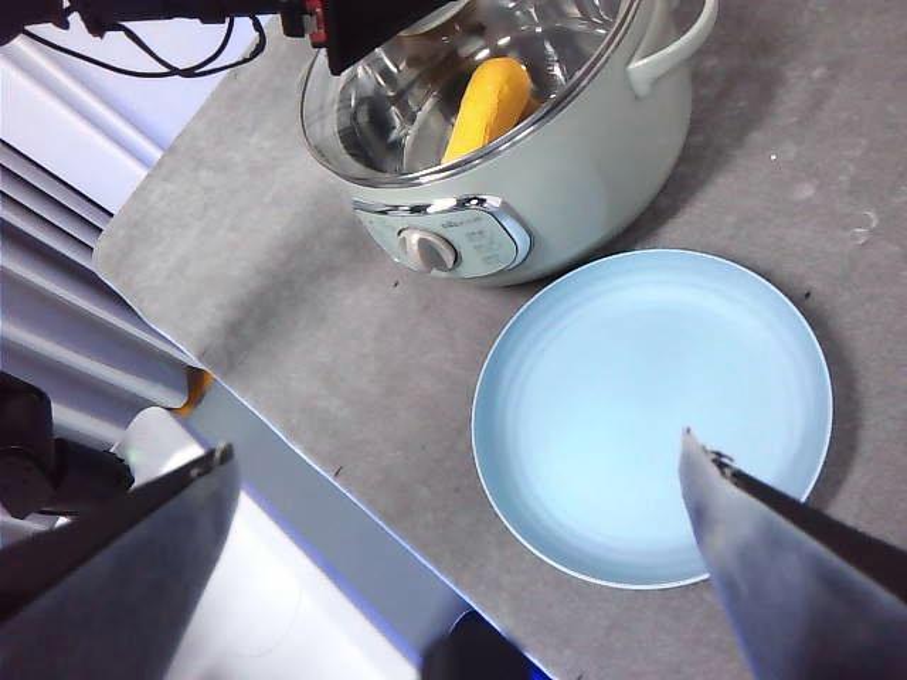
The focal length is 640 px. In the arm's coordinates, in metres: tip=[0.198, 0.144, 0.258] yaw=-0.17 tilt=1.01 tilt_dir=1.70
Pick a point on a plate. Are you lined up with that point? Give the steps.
Plate: pixel (644, 346)
Going straight down, the gripper lands at: (667, 636)
Gap right in the image ≈ 0.015 m, after correcting for the viewing angle (in raw pixels, the point is left of the landing spot)
Gap up in the image ≈ 0.160 m
Image right, in the arm's axes = (cos(yaw), sin(yaw)) = (cos(-0.17), sin(-0.17)) = (0.986, -0.169)
Image up, in the arm's axes = (-sin(yaw), cos(yaw)) = (0.169, 0.986)
Move = gap right × image right + gap up × image up = 0.015 × (0.986, -0.169) + 0.160 × (0.169, 0.986) = (0.042, 0.155) m
New position = tip + move = (0.198, 0.144) + (0.042, 0.155) = (0.240, 0.299) m
Distance to move = √(0.042² + 0.155²) = 0.161 m
Lined up (within 0.02 m)? 0.161 ≥ 0.02, so no
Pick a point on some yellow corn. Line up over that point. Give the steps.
Yellow corn: pixel (496, 99)
Going straight down, the gripper lands at: (667, 636)
Gap right in the image ≈ -0.046 m
Gap up in the image ≈ 0.328 m
Image right, in the arm's axes = (cos(yaw), sin(yaw)) = (cos(-0.17), sin(-0.17)) = (0.986, -0.169)
Image up, in the arm's axes = (-sin(yaw), cos(yaw)) = (0.169, 0.986)
Move = gap right × image right + gap up × image up = -0.046 × (0.986, -0.169) + 0.328 × (0.169, 0.986) = (0.010, 0.331) m
New position = tip + move = (0.198, 0.144) + (0.010, 0.331) = (0.208, 0.475) m
Distance to move = √(0.010² + 0.331²) = 0.331 m
Lined up before the move (within 0.02 m)? 0.331 ≥ 0.02, so no
